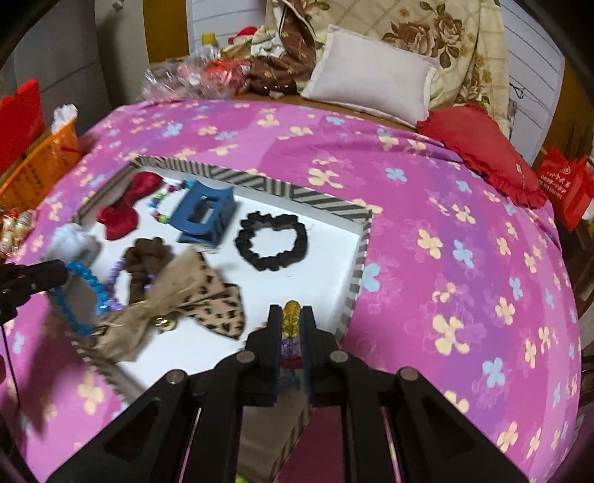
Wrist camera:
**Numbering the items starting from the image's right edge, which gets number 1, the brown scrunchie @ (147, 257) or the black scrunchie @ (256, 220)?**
The black scrunchie.

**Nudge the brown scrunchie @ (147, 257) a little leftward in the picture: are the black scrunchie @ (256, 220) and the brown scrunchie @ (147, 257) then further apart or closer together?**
Further apart.

